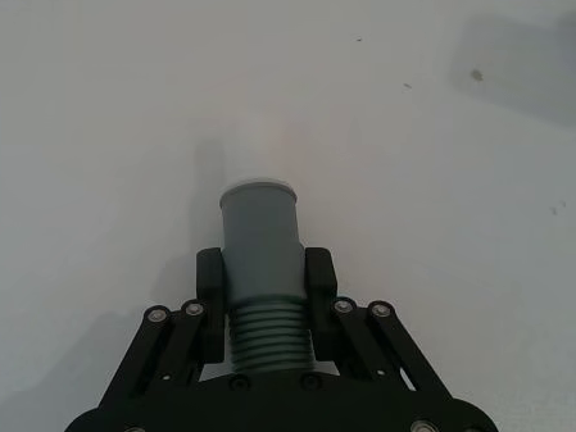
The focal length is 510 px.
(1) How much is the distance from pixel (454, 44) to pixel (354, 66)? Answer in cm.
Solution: Pixel (454, 44) and pixel (354, 66) are 5 cm apart.
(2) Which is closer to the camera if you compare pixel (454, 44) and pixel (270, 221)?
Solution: Measured from the camera, the closer of pixel (454, 44) and pixel (270, 221) is pixel (270, 221).
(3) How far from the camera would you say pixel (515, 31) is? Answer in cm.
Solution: From the look of it, pixel (515, 31) is 25 cm from the camera.
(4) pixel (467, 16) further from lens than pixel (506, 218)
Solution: yes
